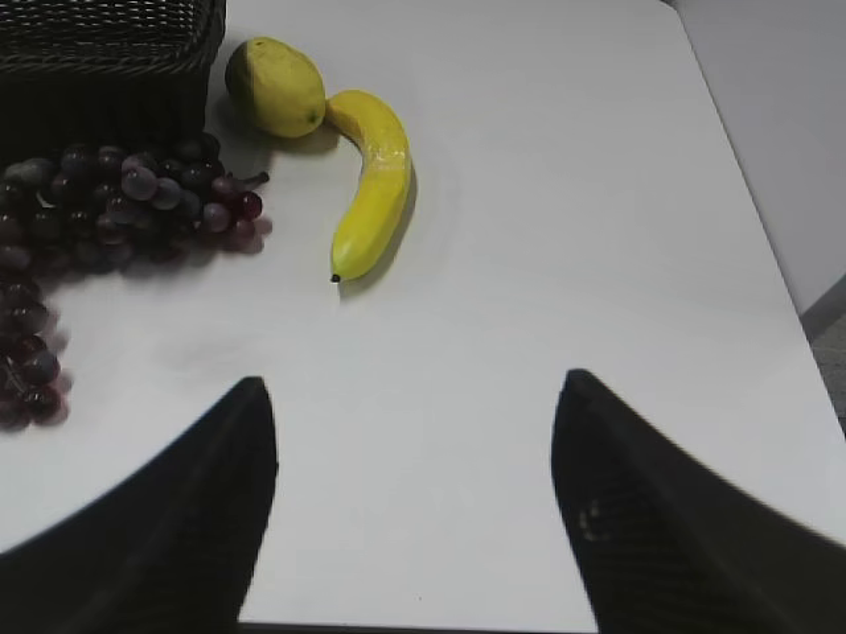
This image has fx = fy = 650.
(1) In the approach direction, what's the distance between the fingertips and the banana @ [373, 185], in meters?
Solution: 0.323
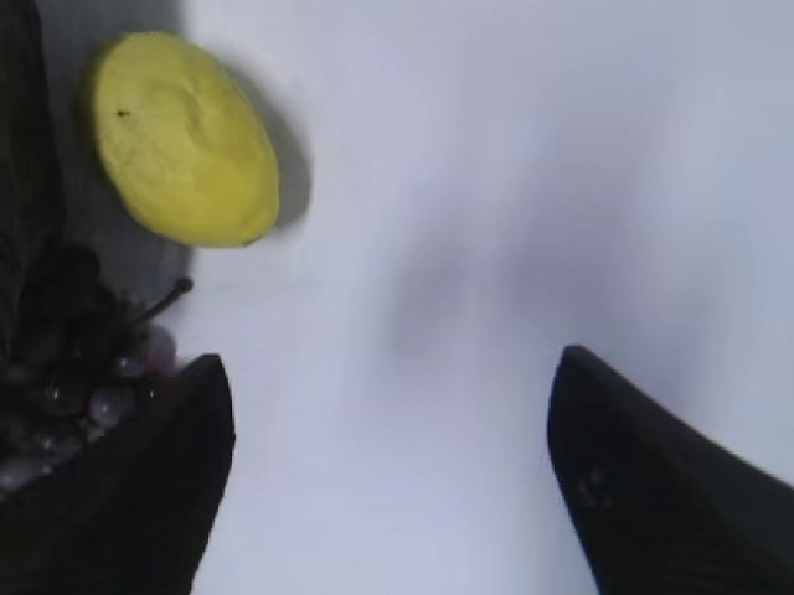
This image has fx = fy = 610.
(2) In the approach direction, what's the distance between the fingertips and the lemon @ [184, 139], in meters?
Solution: 0.098
